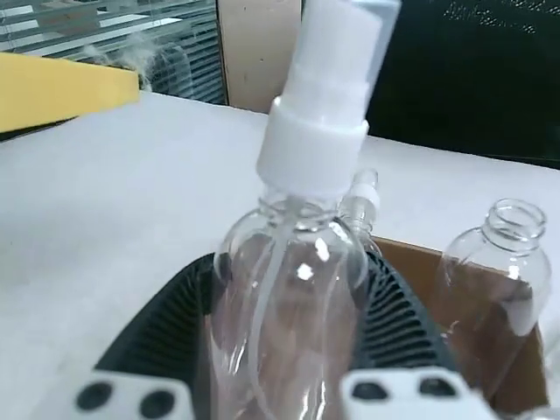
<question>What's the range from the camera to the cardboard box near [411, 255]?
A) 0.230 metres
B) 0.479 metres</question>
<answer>A</answer>
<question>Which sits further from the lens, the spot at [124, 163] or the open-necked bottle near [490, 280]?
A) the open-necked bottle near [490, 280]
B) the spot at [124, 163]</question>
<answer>B</answer>
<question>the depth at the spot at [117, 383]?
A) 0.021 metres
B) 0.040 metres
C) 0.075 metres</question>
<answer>C</answer>
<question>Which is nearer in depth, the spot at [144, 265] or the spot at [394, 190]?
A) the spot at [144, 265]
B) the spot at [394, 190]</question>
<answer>A</answer>
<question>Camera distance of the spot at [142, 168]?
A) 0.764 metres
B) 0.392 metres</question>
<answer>B</answer>
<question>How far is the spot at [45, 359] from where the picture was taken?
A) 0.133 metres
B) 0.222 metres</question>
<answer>B</answer>
